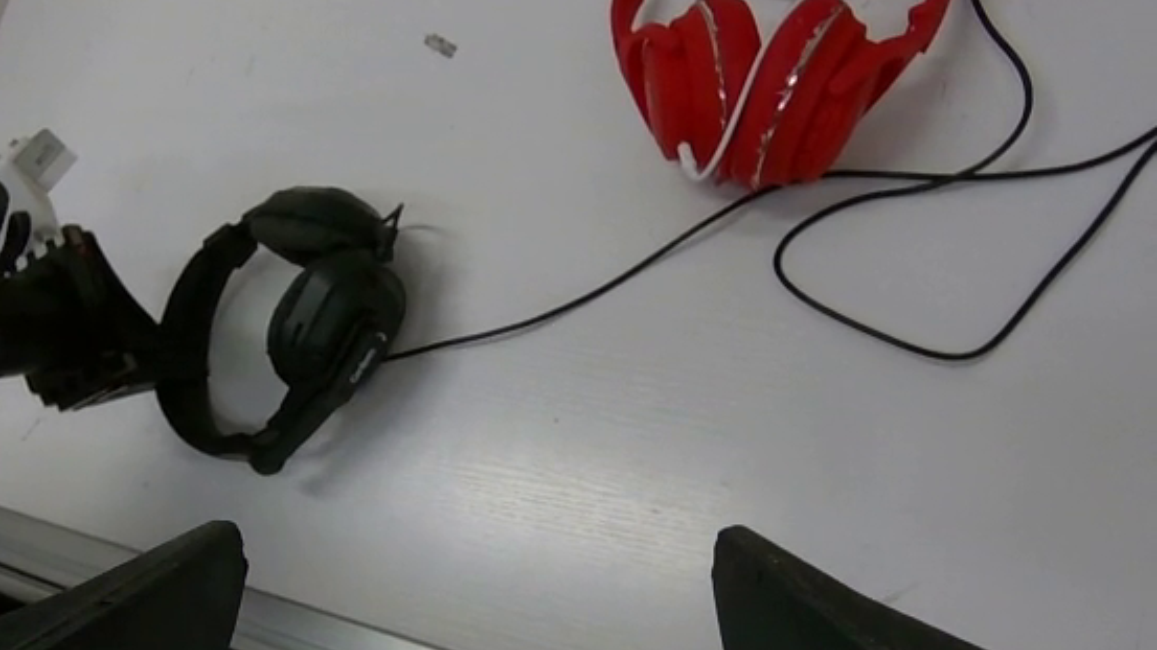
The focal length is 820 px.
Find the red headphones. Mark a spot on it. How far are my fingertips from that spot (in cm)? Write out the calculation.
Where the fingertips would meet: pixel (473, 540), depth ≈ 14.9 cm
Red headphones: pixel (819, 76), depth ≈ 36.7 cm
Forward = object depth − fingertip depth = 36.7 − 14.9 = 21.8 cm
Right of the fingertips ≈ 14.7 cm
Down from the fingertips ≈ -18.1 cm
Straight-line distance = √(forward² + right² + down²) = √(21.8² + 14.7² + (-18.1)²) = 31.9 cm
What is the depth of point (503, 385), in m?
0.48
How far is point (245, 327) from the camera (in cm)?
57.1
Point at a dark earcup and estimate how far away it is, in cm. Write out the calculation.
Location: (304, 222)
Opposite edges: (250, 227), (392, 227)
Apparent size = 392 − 250 = 142 px
Real size ≈ 8.7 cm
Depth = focal length × real size / apparent size = 820 × 8.7 / 142 = 50.2 cm
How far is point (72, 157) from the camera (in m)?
0.49
